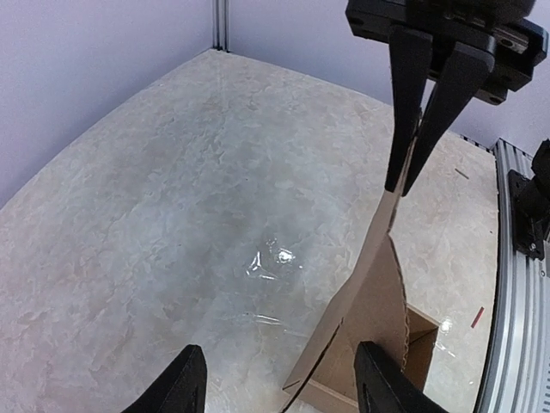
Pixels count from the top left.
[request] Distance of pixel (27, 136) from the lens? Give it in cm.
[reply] 36.7
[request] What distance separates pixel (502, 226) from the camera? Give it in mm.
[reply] 400
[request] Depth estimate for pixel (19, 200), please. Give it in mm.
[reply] 362
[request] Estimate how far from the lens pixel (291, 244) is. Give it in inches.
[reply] 14.1
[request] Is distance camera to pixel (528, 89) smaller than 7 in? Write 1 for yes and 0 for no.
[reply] 0
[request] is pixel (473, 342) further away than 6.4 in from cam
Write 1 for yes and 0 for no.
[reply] 1
